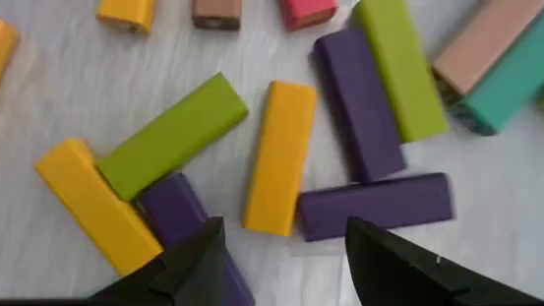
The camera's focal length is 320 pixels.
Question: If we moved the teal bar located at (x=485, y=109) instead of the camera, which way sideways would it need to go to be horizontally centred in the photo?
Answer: Left

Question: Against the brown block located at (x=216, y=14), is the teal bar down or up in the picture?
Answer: Down

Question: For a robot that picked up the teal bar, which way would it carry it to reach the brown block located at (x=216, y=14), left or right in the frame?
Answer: Left

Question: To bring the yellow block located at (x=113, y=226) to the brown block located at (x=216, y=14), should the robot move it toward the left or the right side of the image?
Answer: Right

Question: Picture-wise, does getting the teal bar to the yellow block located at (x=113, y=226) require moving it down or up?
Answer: Down

